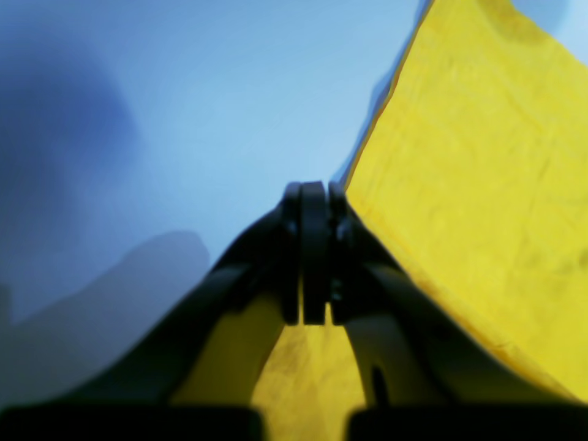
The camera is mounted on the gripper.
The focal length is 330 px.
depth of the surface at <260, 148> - 20.9 centimeters
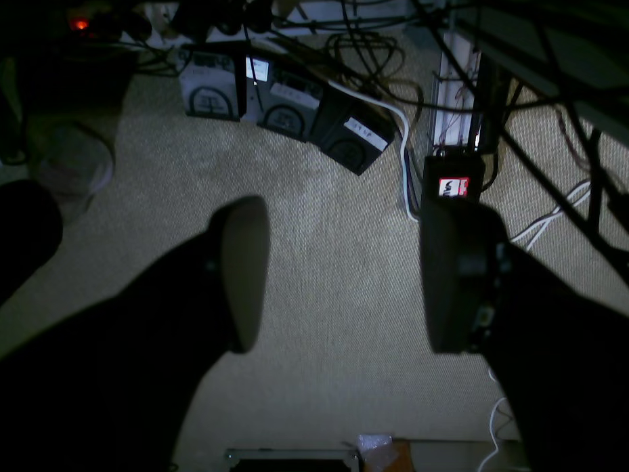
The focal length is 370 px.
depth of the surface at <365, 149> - 67.7 centimeters
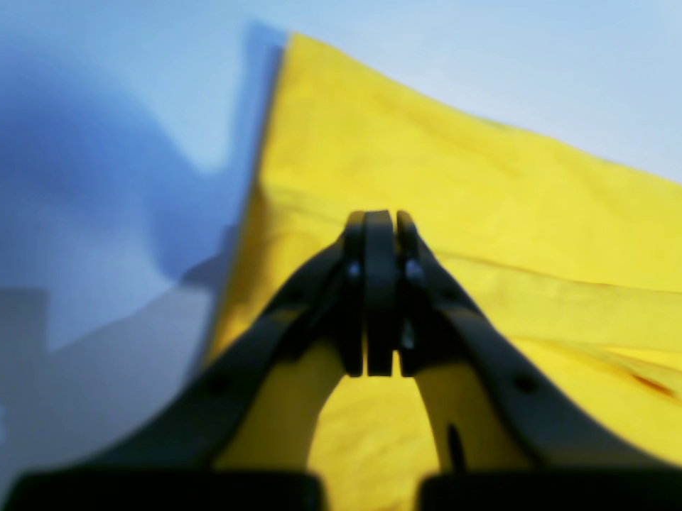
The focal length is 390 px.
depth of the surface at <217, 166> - 16.5 centimeters
